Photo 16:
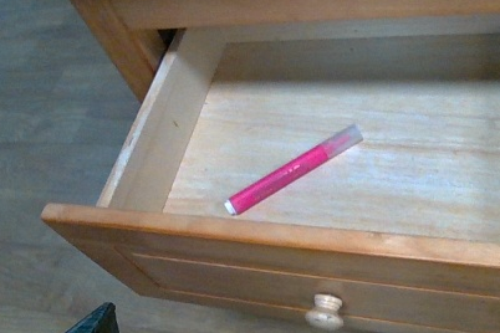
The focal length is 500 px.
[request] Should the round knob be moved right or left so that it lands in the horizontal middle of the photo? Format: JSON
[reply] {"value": "left"}
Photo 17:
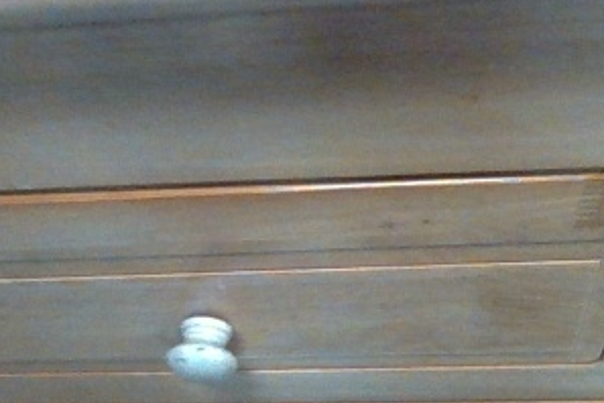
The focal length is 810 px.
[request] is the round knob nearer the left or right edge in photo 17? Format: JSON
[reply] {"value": "left"}
